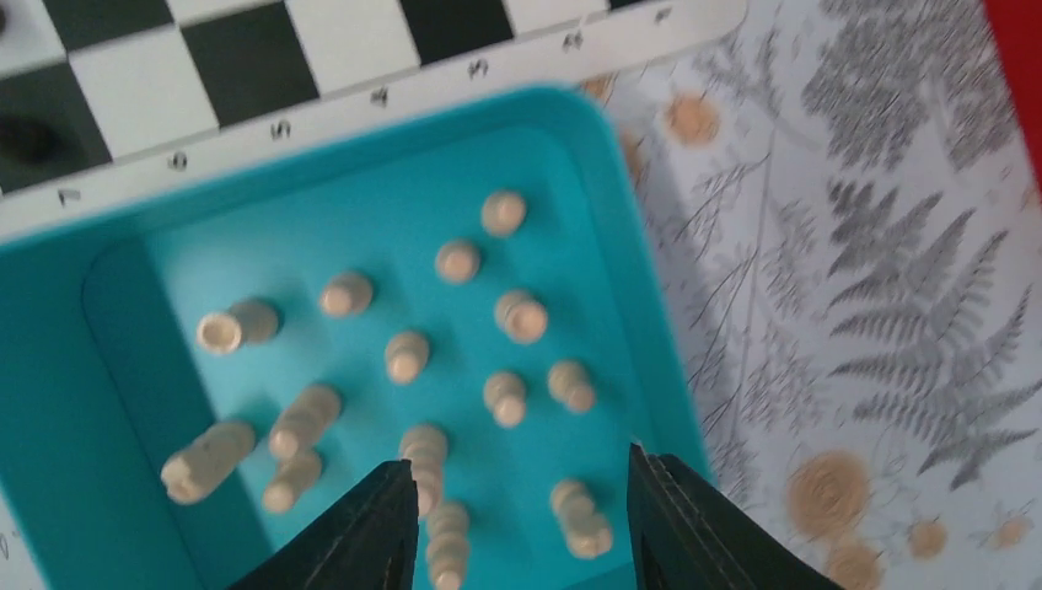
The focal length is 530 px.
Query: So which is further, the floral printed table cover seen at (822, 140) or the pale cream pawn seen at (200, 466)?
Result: The floral printed table cover
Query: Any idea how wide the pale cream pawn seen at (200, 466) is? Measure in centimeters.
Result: ~1.6 cm
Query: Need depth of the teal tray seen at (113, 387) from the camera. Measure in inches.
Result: ~7.3 in
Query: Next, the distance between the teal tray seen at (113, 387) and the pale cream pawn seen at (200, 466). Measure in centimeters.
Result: ~5.6 cm
